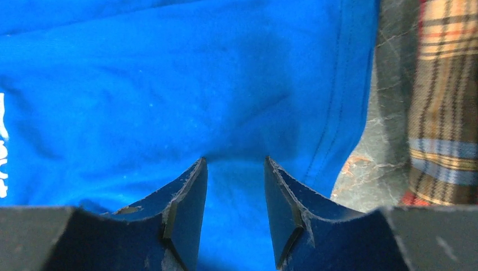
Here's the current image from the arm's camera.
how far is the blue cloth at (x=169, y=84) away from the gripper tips I estimate 6.5 centimeters.
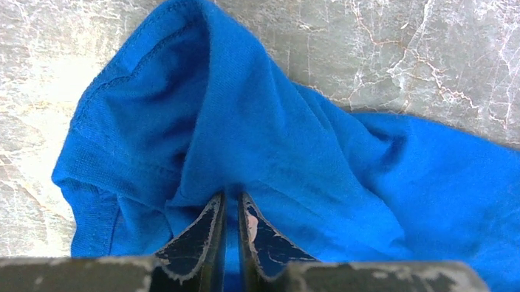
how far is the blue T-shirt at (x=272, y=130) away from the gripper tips I estimate 4.0 centimeters.
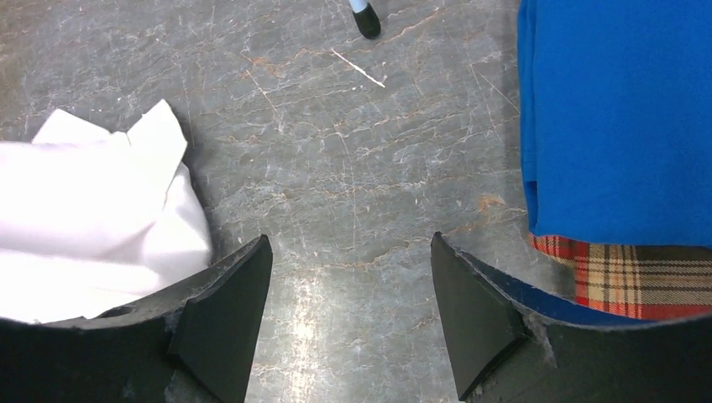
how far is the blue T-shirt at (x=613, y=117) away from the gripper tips I estimate 15.4 centimeters.
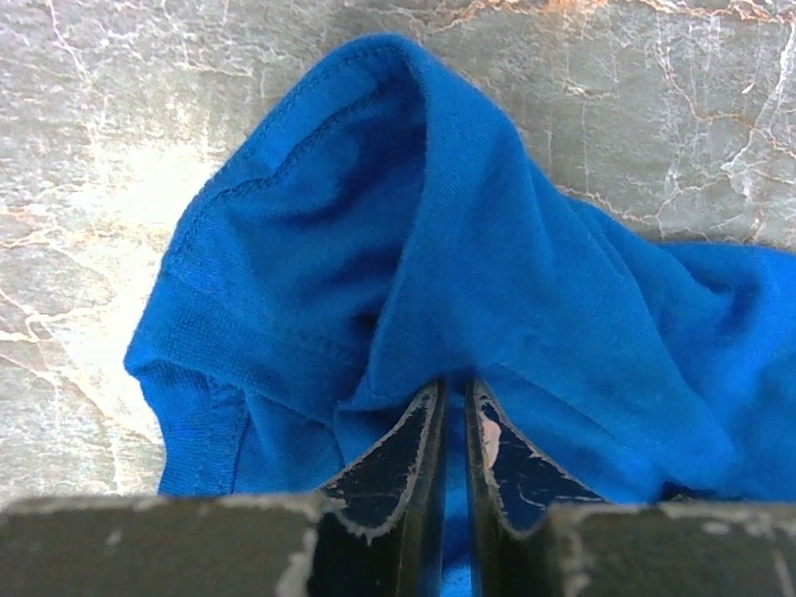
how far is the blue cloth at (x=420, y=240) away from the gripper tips I estimate 4.7 centimeters.
